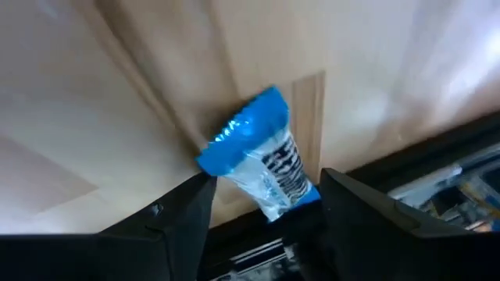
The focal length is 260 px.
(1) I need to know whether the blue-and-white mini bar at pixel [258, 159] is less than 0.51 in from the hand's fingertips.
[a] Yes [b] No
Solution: b
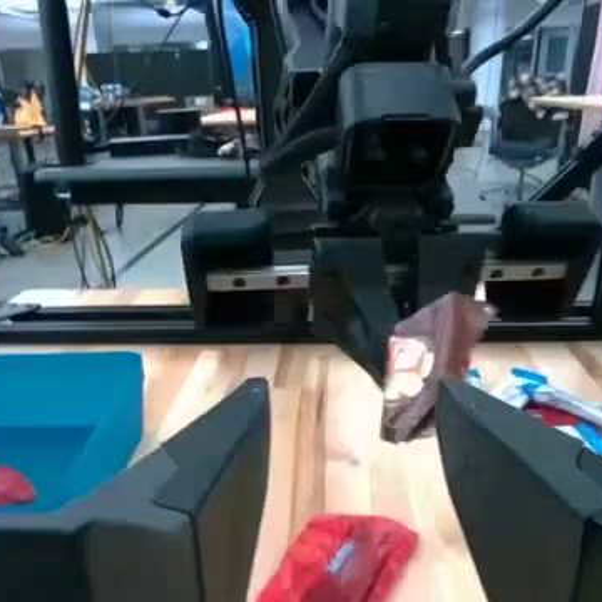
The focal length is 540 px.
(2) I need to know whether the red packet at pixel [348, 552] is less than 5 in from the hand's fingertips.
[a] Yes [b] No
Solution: b
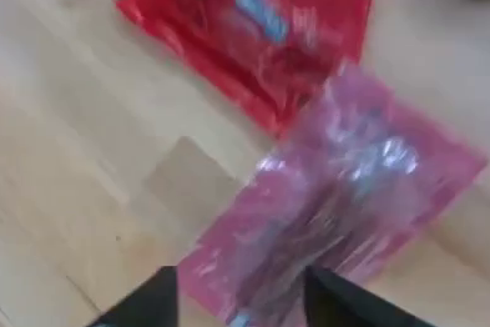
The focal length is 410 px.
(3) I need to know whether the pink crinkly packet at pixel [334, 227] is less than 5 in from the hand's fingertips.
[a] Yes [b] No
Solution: a
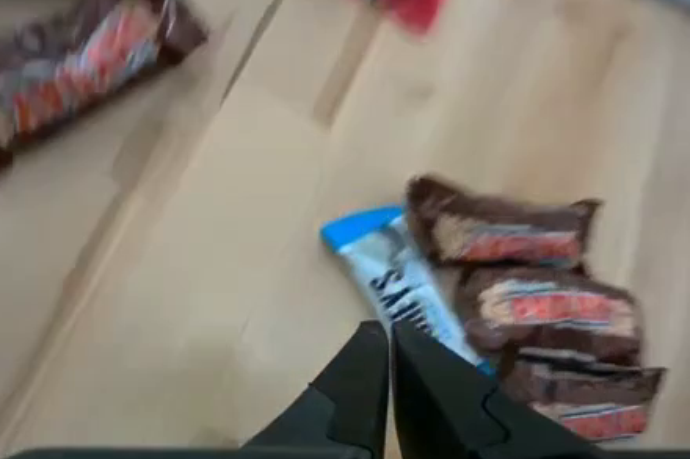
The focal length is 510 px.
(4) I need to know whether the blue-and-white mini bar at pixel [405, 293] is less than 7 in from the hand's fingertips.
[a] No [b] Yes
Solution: b
